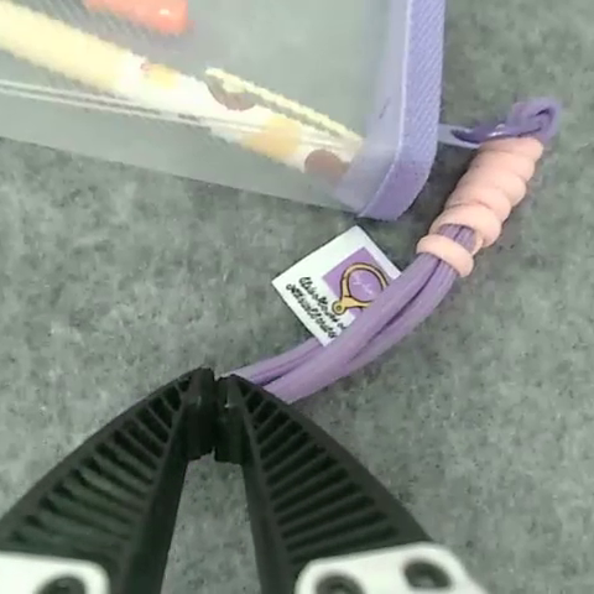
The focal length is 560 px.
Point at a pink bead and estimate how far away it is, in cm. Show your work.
Pixel: (483, 191)
Edge pixels: (458, 183), (508, 216)
Span in the image = √((508 - 458)² + (216 - 183)²) = 60 px
Real span ≈ 1.5 cm
Depth = focal length × real span / span in the image = 560 × 1.5 / 60 = 14.0 cm
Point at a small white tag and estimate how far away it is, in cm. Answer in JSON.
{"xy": [334, 285], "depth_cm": 14.7}
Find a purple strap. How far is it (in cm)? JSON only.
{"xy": [374, 335], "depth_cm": 13.9}
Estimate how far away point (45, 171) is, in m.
0.140
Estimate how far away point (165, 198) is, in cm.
14.3
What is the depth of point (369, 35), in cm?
15.7
